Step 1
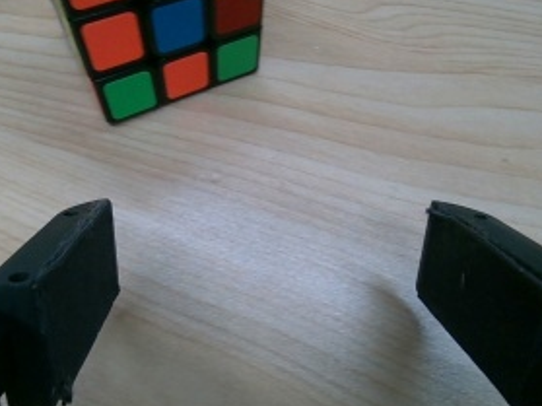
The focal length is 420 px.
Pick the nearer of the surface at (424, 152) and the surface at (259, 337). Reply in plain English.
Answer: Going with the surface at (259, 337).
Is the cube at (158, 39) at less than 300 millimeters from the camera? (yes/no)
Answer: Yes.
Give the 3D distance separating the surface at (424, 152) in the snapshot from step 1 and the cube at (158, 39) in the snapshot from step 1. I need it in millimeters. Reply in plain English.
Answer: I get 88 millimeters.
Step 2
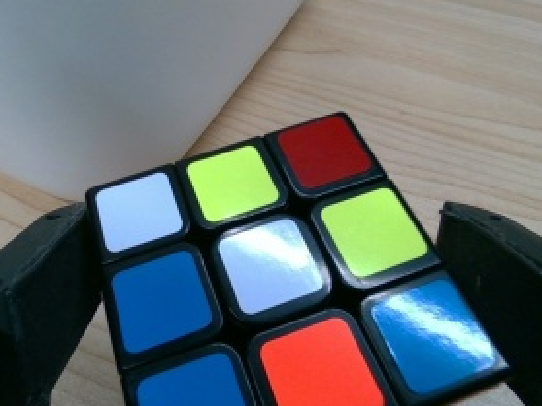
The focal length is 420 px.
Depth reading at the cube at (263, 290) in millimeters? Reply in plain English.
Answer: Somewhere near 64 millimeters.
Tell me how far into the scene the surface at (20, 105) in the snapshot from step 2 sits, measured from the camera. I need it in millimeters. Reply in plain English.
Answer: Its depth is about 93 millimeters.
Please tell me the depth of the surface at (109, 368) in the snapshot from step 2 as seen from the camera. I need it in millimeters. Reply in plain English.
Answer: The depth is 115 millimeters.
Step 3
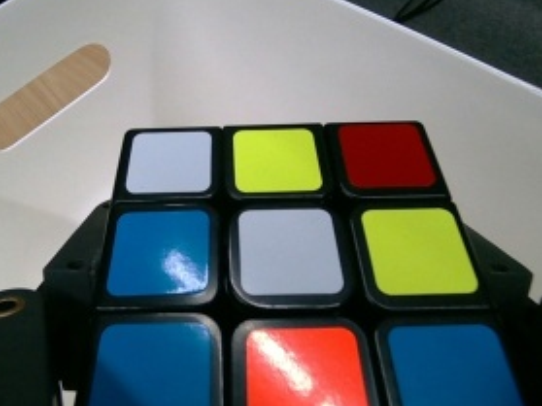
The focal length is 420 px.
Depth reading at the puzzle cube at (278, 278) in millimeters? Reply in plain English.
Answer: Somewhere near 70 millimeters.
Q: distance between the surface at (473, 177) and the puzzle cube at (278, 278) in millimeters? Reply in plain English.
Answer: Just about 133 millimeters.
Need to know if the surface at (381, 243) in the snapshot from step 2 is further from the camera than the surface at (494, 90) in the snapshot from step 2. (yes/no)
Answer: No.
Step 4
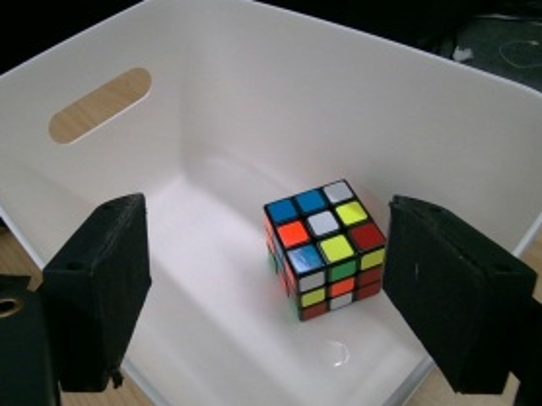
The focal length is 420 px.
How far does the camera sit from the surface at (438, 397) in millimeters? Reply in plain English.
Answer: Close to 242 millimeters.
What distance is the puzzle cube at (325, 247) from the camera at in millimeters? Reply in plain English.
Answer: 240 millimeters from the camera.
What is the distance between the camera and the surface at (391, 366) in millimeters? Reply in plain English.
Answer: Maybe 252 millimeters.
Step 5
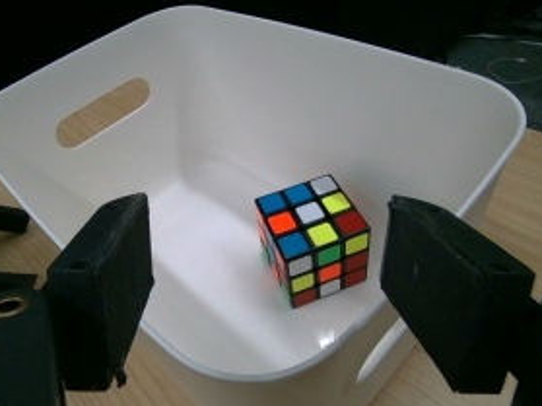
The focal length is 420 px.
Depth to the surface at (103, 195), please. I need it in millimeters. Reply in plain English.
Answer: It's 337 millimeters away.
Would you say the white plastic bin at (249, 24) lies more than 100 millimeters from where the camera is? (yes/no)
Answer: Yes.
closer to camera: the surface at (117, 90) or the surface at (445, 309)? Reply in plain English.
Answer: Closer: the surface at (445, 309)
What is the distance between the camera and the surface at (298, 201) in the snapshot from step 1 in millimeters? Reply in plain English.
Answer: Around 125 millimeters.
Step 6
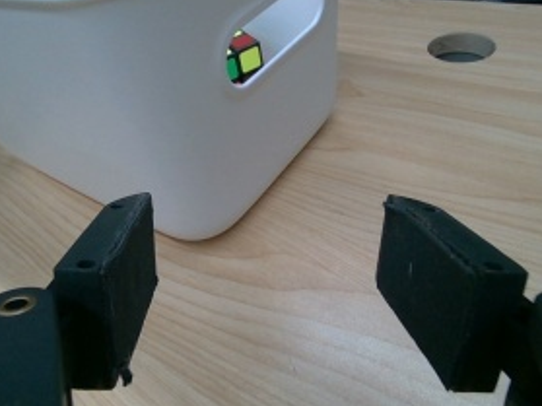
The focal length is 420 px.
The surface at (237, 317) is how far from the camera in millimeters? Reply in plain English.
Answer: Approximately 214 millimeters.
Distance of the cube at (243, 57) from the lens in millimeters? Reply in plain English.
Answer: I'd say 286 millimeters.
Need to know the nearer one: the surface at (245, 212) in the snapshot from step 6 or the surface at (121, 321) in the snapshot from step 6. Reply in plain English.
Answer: I'd say the surface at (121, 321) in the snapshot from step 6.
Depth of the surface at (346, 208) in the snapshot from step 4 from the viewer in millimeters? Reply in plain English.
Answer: It's about 257 millimeters away.
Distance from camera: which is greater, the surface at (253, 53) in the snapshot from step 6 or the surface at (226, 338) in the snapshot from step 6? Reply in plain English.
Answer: The surface at (253, 53) in the snapshot from step 6 lies farther out.
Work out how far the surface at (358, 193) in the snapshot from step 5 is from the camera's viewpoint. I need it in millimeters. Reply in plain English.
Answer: I'd estimate 303 millimeters.
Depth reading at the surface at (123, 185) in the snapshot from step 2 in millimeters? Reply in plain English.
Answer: 76 millimeters, roughly.
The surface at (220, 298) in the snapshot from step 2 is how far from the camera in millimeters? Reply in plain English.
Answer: I'd estimate 64 millimeters.
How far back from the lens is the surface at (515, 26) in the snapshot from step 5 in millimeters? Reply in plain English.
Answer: The depth is 1790 millimeters.
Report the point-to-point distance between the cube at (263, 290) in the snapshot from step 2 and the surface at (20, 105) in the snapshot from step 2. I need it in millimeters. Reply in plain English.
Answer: Close to 73 millimeters.
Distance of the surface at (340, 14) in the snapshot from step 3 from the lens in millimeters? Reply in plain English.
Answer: I'd estimate 166 millimeters.
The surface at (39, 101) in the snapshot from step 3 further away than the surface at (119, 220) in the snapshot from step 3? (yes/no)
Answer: Yes.
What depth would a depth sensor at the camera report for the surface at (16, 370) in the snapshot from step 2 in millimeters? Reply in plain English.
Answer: Roughly 60 millimeters from the viewpoint.
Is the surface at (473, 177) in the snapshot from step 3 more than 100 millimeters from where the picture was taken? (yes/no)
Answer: Yes.
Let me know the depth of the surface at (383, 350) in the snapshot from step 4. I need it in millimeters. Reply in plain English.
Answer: Looks like 259 millimeters.
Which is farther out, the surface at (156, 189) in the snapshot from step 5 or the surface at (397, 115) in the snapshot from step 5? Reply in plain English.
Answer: The surface at (156, 189) in the snapshot from step 5 is deeper.
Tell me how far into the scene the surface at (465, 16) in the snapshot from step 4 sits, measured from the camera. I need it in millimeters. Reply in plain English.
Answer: Looks like 1627 millimeters.
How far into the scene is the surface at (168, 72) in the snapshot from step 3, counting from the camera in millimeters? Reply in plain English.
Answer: About 259 millimeters.
